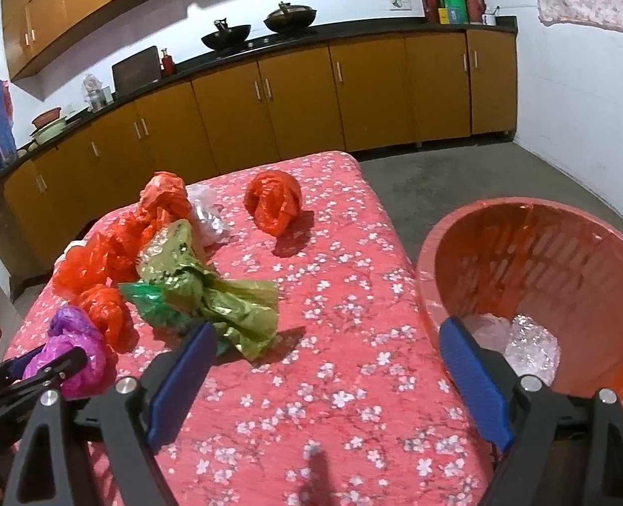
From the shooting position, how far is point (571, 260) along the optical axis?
10.90 inches

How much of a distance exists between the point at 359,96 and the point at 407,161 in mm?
449

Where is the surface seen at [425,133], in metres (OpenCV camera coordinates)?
(0.654, -0.690, 1.601)

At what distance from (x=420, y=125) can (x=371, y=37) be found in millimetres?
581

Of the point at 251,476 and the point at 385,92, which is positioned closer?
the point at 251,476

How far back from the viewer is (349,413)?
16.5 cm

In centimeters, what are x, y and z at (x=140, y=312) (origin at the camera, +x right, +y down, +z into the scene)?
(-14.2, 5.0, 22.3)

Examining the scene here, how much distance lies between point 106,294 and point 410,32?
1709 mm

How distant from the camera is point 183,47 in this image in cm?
165.1

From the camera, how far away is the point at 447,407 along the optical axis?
0.153m

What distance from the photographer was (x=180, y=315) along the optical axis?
224 millimetres

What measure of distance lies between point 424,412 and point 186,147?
1774mm

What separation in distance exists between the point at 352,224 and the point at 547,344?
0.996 feet

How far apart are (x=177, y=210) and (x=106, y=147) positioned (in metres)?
1.782

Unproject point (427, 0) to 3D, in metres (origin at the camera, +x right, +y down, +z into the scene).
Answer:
(0.747, -1.682, 1.418)

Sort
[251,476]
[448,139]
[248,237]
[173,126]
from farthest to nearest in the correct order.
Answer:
1. [448,139]
2. [173,126]
3. [248,237]
4. [251,476]

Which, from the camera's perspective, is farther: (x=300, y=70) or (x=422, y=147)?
(x=422, y=147)

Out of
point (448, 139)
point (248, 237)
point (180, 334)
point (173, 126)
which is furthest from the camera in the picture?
point (448, 139)

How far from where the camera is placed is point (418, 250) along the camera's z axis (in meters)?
1.026

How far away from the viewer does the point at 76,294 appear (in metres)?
0.246

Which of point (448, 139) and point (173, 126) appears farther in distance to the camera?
point (448, 139)

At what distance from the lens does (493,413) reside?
63 millimetres

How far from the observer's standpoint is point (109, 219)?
20.77 inches
